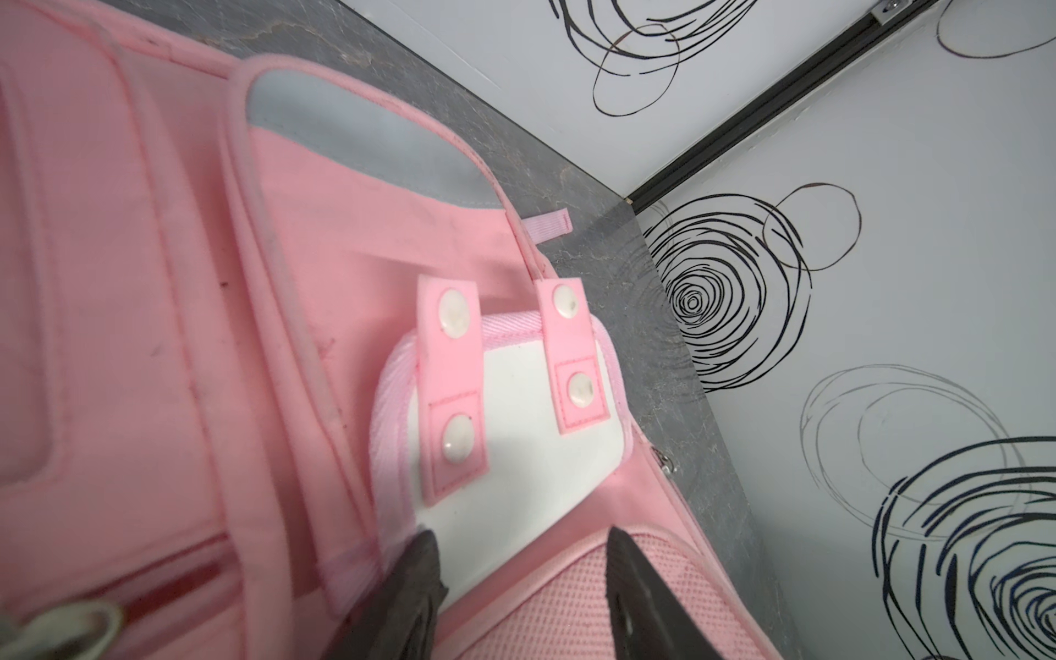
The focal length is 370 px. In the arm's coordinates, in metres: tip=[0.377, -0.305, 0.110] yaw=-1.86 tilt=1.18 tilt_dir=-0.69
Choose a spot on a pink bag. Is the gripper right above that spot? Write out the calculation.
Pink bag: pixel (196, 209)
Spot straight below the gripper: (479, 553)
Gap right in the image ≈ -0.091 m
Gap up in the image ≈ 0.073 m
Image right, in the arm's axes = (cos(yaw), sin(yaw)) = (cos(-1.86), sin(-1.86)) = (-0.285, -0.958)
Image up, in the arm's axes = (-sin(yaw), cos(yaw)) = (0.958, -0.285)
Move = gap right × image right + gap up × image up = -0.091 × (-0.285, -0.958) + 0.073 × (0.958, -0.285) = (0.096, 0.066) m
Goal = tip + move = (0.377, -0.305) + (0.096, 0.066) = (0.473, -0.239) m
Distance to move = √(0.096² + 0.066²) = 0.116 m
Lined up (within 0.02 m)? 0.116 ≥ 0.02, so no
